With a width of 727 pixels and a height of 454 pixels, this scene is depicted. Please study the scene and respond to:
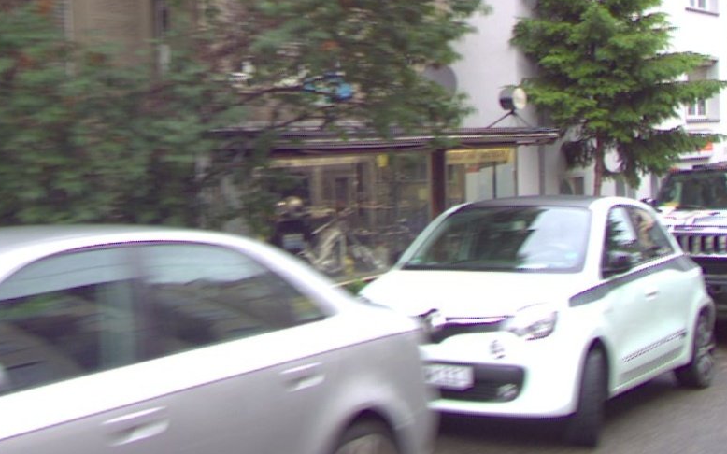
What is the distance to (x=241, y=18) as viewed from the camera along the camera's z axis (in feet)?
27.8

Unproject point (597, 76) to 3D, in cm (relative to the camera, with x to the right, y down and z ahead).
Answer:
(472, -308, 2106)

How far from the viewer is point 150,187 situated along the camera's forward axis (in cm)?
854

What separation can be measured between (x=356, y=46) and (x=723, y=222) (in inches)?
163

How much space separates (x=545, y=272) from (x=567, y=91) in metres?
15.0

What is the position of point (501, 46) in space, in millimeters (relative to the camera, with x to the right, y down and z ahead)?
(2993, -3960, 22128)

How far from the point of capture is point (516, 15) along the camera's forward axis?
21876 millimetres

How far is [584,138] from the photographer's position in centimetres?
2326

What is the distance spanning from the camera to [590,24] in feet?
68.3

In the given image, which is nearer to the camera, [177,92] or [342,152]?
[177,92]

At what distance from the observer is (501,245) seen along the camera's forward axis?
8.27 metres

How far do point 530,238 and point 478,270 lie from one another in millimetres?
2456

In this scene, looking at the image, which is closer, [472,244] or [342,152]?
[472,244]

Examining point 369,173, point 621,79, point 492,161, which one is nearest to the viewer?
point 369,173

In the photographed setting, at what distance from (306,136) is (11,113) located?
5546 mm

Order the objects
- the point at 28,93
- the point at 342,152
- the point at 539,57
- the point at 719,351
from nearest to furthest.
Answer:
1. the point at 28,93
2. the point at 719,351
3. the point at 342,152
4. the point at 539,57

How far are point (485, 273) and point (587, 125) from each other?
15.7 metres

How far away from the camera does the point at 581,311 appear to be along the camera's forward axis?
6202 mm

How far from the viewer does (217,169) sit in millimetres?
9743

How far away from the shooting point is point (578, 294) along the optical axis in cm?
629

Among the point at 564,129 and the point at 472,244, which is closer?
the point at 472,244

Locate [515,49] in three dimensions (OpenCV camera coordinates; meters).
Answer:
(3.25, -3.85, 21.97)

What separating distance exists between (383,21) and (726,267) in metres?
4.77
